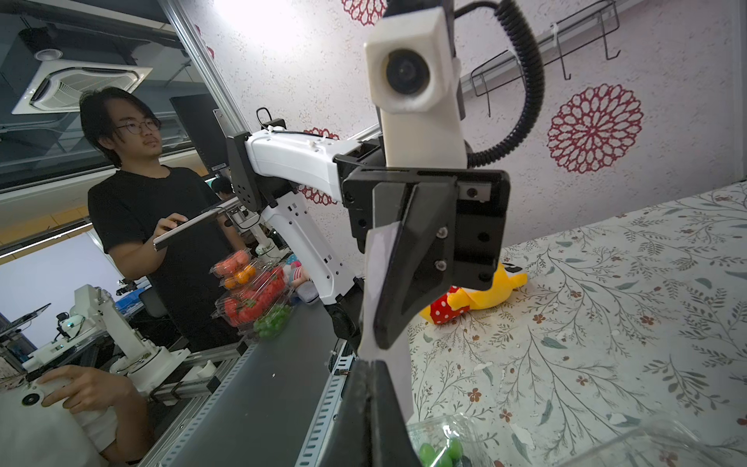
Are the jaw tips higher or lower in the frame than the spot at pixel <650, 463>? Higher.
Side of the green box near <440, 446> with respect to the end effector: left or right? Right.
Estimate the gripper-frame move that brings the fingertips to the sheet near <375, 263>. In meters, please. Right: 0.001m / up: 0.025m / forward: 0.032m.
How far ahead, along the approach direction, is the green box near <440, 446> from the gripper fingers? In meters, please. Approx. 0.097m.
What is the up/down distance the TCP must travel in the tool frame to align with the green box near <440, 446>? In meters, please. Down: 0.245m.
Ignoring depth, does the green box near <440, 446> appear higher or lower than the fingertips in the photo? Lower.
